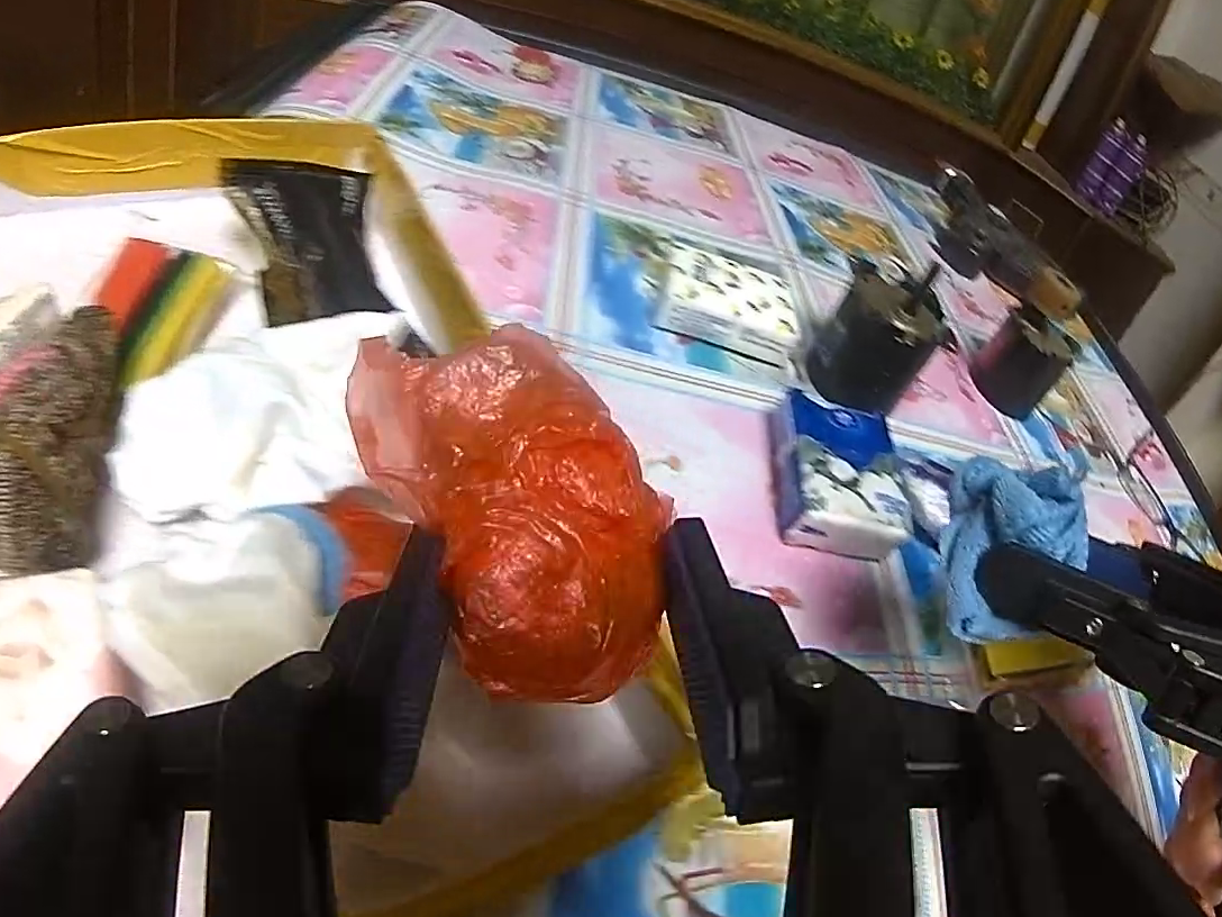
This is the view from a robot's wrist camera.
Question: The crumpled red plastic bag @ (536, 510) is staying where it is; to get the striped sponge there, must it go farther from the camera or closer to it?
Answer: Closer

Question: Is the striped sponge to the left or right of the crumpled red plastic bag @ (536, 510) in the image?
Answer: Left

Question: Where the white cloth @ (238, 443) is the reference, is the crumpled red plastic bag @ (536, 510) right or left of it in the photo?
Answer: Right

Question: The crumpled red plastic bag @ (536, 510) is the target. Does the black packet need to go farther from the camera or closer to it to reach it? Answer with one word.
Answer: Closer

Question: quick one: does the crumpled red plastic bag @ (536, 510) move right or left to get to the black packet?
Answer: Left

Question: If the gripper picked up the crumpled red plastic bag @ (536, 510), would it bring it closer to the camera or farther from the camera to place it at the white cloth @ (238, 443)?
Answer: Farther

Question: Relative to the photo, should the black packet be pushed down or up so it arrives at the white cloth @ (238, 443)?
Answer: Down

Question: If the striped sponge is your reference, is the white cloth @ (238, 443) up or down in this image?
Answer: Down

